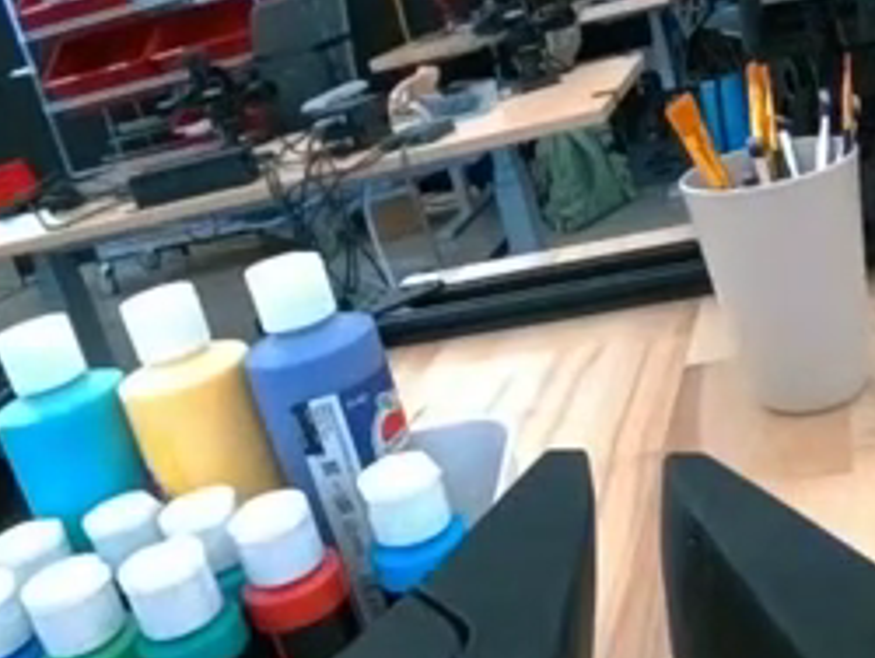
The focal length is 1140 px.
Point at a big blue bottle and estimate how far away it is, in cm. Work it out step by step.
Pixel: (64, 425)
Edges: (3, 452), (120, 413)
Apparent span = √((120 - 3)² + (452 - 413)²) = 123 px
Physical span ≈ 4.4 cm
Distance = focal length · physical span / apparent span = 1140 · 4.4 / 123 = 40.8 cm
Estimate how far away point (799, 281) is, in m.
0.54
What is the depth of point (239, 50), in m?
4.66
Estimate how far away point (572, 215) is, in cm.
396.0
